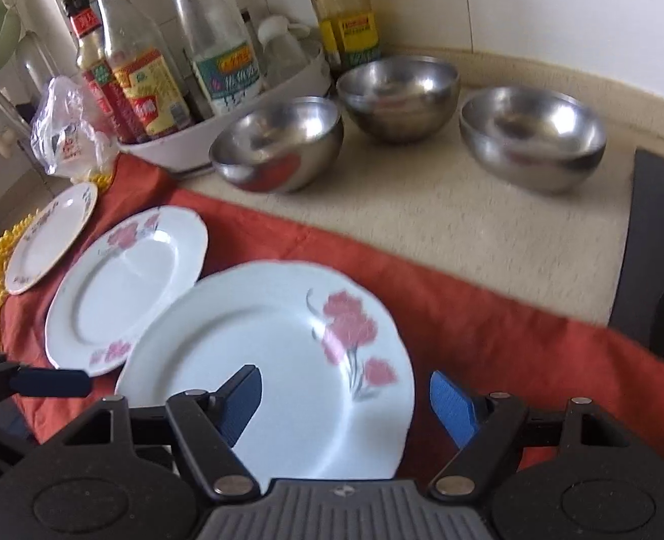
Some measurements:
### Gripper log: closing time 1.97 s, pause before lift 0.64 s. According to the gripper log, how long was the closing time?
The closing time was 1.97 s.

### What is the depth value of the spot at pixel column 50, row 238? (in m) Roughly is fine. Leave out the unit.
0.37

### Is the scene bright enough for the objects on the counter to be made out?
Yes, the light is bright enough to make out the objects clearly.

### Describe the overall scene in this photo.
A black gripper with blue pads reaches over a kitchen counter partly covered by a red cloth. White plates with pink flower designs lie on the cloth, and shiny metal bowls sit behind it. Several bottles stand in a white tray at the back, near a clear plastic bag.

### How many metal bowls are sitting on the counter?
Three metal bowls

